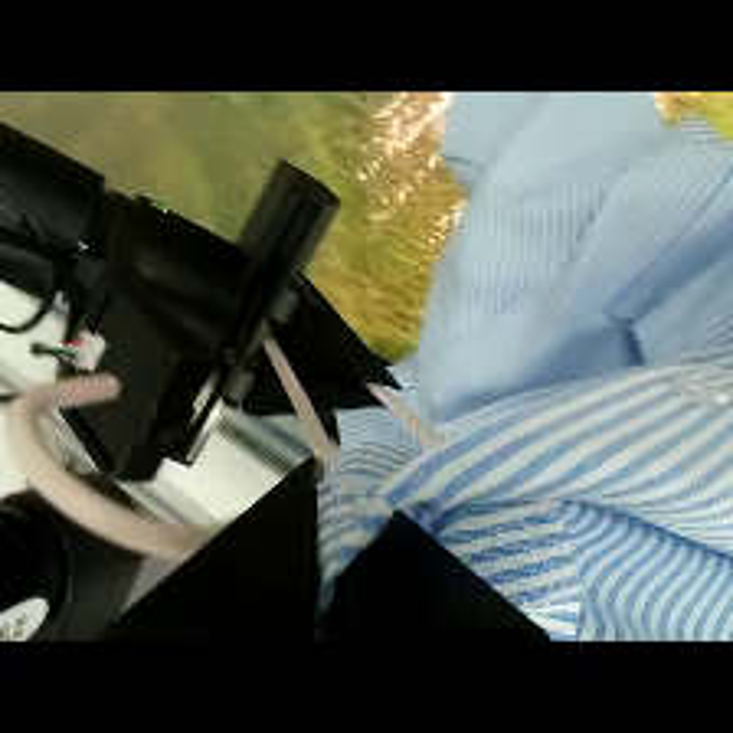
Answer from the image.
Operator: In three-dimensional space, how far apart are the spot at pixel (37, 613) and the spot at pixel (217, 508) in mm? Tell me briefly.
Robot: Close to 145 mm.
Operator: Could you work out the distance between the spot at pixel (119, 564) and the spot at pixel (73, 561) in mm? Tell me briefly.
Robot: That's roughly 50 mm.
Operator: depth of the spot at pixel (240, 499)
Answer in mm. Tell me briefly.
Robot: Maybe 564 mm.
